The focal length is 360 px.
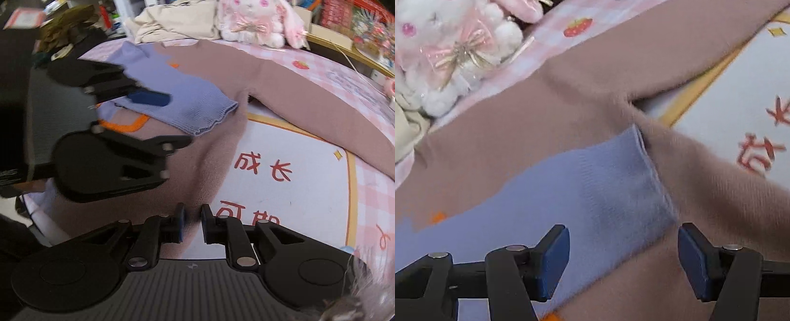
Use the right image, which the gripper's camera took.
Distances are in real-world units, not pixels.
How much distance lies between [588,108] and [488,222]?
10.9cm

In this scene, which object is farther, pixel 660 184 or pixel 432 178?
pixel 432 178

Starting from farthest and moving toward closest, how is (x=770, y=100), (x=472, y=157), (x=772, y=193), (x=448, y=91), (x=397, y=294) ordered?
(x=448, y=91) → (x=472, y=157) → (x=770, y=100) → (x=772, y=193) → (x=397, y=294)

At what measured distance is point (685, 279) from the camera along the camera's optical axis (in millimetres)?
154

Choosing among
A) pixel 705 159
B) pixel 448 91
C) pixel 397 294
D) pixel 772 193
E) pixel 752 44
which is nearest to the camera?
pixel 397 294

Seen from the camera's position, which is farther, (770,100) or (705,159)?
(770,100)

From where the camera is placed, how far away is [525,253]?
106mm

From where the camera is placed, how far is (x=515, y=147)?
278 millimetres

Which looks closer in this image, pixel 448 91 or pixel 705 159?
pixel 705 159

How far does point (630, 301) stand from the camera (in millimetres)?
160

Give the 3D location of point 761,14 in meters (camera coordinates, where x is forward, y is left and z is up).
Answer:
(0.257, -0.141, 0.123)

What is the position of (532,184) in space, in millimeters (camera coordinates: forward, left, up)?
(229, 39, -16)

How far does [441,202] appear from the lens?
28.2 centimetres

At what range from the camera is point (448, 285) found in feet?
0.270

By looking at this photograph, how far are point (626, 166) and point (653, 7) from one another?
0.216 metres

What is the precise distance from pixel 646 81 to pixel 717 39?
0.071 metres

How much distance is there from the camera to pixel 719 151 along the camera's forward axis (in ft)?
0.654

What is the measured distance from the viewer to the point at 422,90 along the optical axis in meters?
0.387

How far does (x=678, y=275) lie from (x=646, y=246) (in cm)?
2.4

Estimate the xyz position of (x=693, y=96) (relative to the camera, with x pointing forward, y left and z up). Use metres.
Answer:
(0.238, -0.070, 0.044)

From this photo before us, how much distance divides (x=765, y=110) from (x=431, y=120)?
0.380 m

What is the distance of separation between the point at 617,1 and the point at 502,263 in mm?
380

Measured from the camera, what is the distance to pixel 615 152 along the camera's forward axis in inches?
8.40
